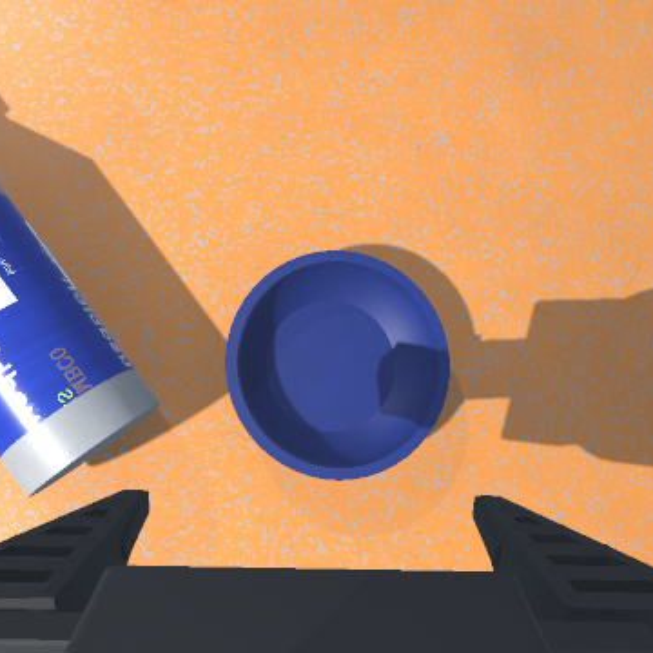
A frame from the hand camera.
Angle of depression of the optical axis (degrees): 76
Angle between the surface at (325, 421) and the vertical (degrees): 89
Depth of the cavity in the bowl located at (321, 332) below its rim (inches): 0.7
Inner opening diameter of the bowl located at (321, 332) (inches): 3.1
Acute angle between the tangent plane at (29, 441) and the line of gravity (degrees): 66
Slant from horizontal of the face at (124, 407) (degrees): 43
